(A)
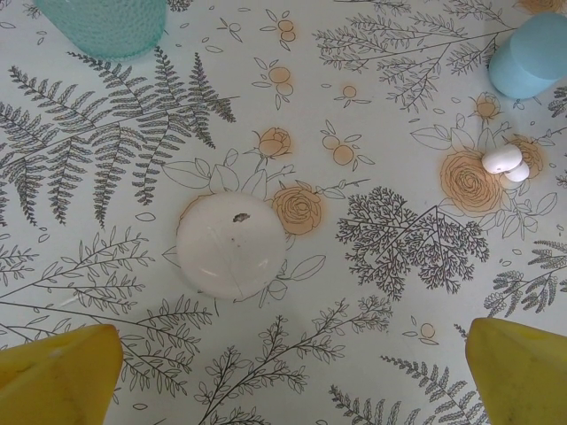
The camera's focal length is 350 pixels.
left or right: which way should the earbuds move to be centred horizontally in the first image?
left
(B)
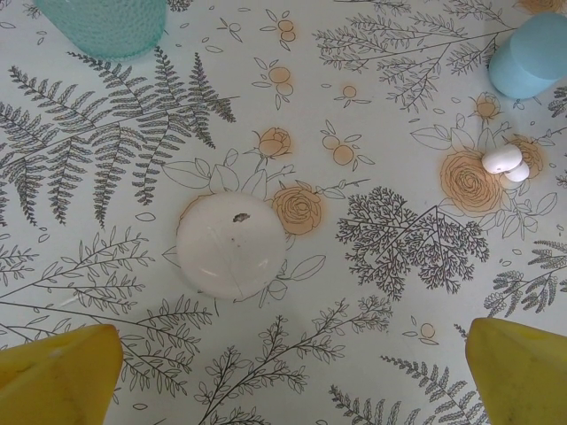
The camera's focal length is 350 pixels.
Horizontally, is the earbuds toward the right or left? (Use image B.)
right
